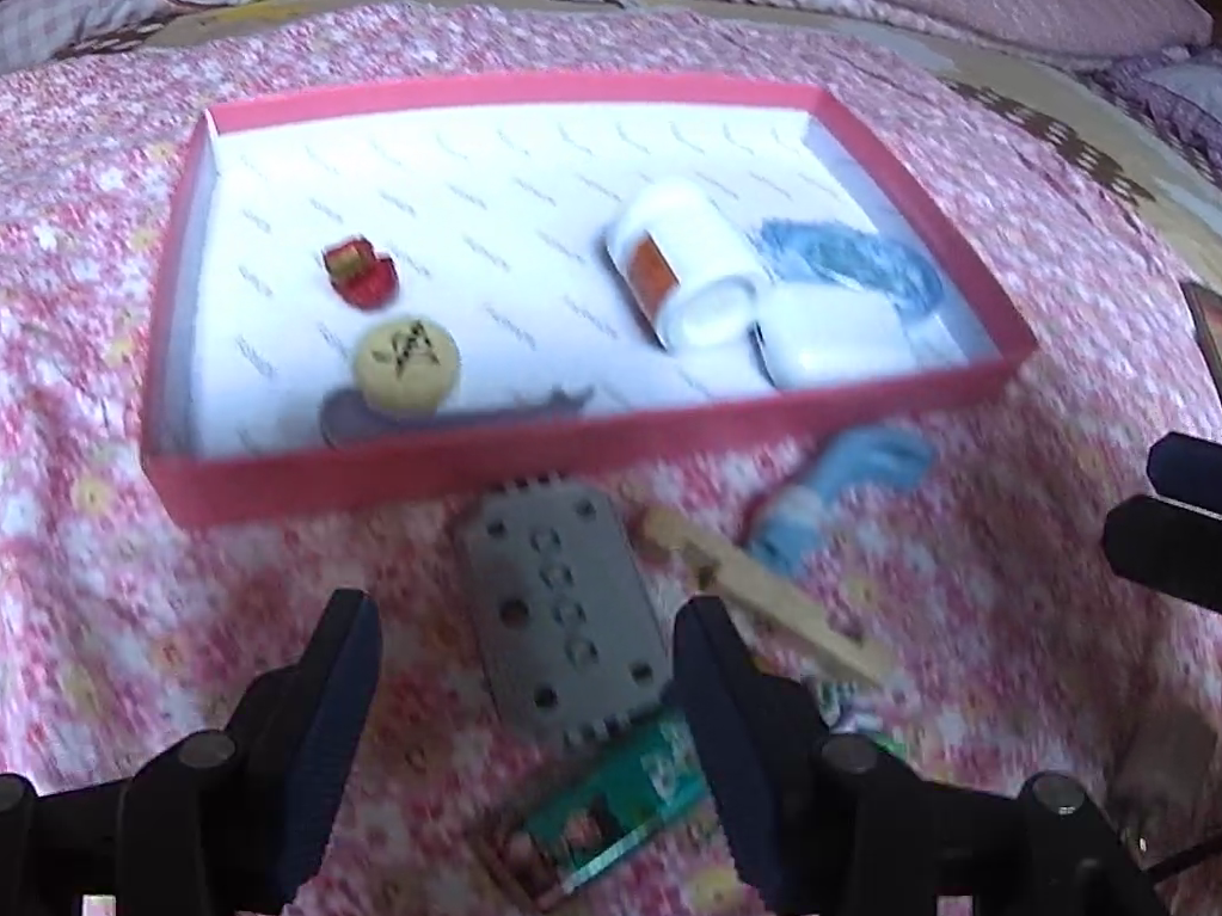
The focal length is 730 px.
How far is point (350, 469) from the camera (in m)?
0.17
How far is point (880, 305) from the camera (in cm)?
22.9
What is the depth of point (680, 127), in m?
0.31
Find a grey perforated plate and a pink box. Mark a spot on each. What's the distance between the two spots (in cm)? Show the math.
Grey perforated plate: pixel (575, 649), depth ≈ 16.5 cm
Pink box: pixel (203, 492), depth ≈ 16.7 cm
Offset across the image ≈ 9.7 cm
Depth offset = 16.7 − 16.5 = 0.2 cm
Total distance = √(offset across the image² + depth offset²) = √(9.7² + 0.2²) = 9.7 cm
